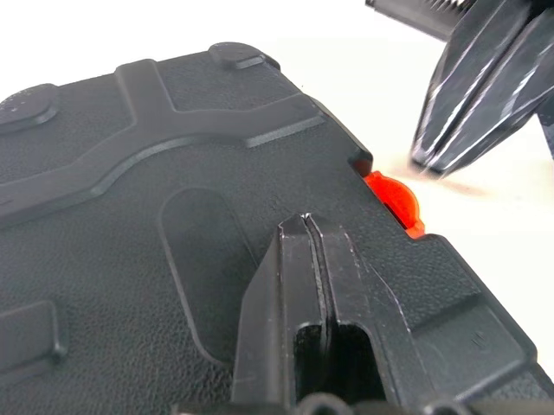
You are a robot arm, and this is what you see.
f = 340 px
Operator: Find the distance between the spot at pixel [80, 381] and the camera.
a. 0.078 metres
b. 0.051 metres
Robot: a
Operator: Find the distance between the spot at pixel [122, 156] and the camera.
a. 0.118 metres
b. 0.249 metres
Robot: a
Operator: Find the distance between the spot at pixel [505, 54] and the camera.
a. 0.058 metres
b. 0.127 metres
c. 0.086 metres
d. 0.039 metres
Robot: c
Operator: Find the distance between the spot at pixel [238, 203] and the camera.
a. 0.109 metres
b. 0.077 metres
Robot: a
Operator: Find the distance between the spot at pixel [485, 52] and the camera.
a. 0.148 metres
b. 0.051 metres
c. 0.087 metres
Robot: c
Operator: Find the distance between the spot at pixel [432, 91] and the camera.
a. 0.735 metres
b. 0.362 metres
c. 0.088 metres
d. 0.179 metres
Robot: c
